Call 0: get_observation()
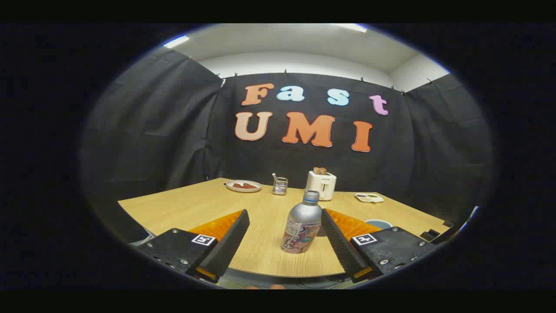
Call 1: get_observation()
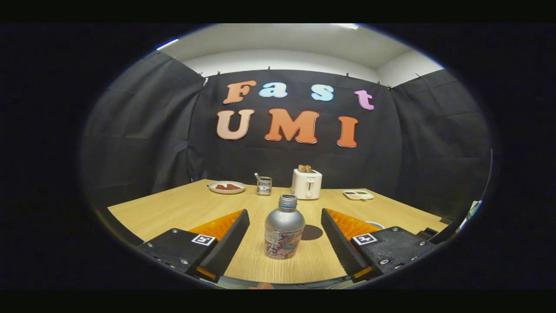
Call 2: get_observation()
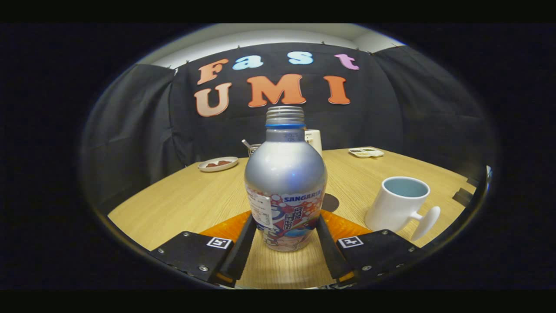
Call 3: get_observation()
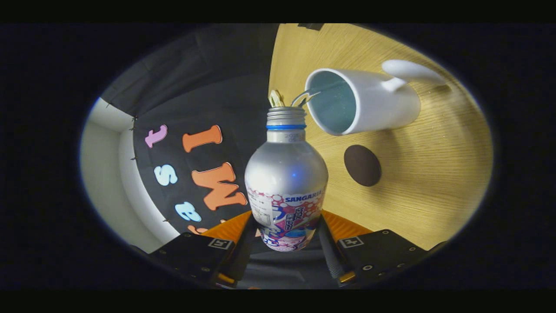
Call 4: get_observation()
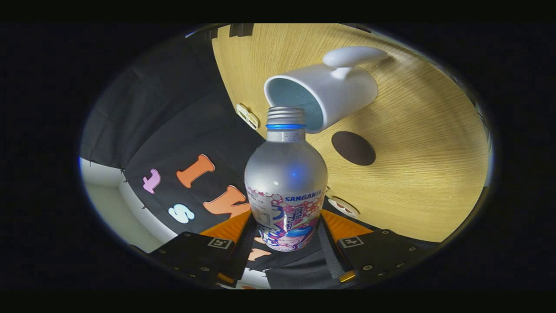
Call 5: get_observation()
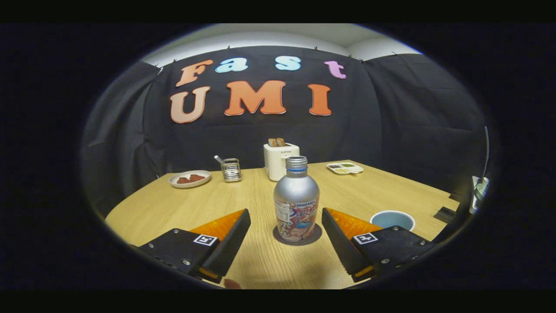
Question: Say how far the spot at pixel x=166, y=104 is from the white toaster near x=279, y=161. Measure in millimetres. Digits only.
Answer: 796

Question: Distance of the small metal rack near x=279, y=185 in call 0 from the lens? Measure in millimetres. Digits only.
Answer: 707

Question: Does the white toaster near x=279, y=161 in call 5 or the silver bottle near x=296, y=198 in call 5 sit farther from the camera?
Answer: white toaster

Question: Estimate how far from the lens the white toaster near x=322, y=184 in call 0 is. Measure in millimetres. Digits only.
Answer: 624

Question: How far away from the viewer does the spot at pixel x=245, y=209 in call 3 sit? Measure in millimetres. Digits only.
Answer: 744

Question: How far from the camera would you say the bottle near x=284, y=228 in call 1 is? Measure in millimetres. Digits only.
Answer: 197

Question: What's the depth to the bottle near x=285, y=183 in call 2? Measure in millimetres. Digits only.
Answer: 86

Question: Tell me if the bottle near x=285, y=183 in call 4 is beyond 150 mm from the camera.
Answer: No.

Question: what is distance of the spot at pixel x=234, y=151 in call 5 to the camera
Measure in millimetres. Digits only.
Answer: 730

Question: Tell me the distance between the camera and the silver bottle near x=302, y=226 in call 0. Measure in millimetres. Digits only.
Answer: 212

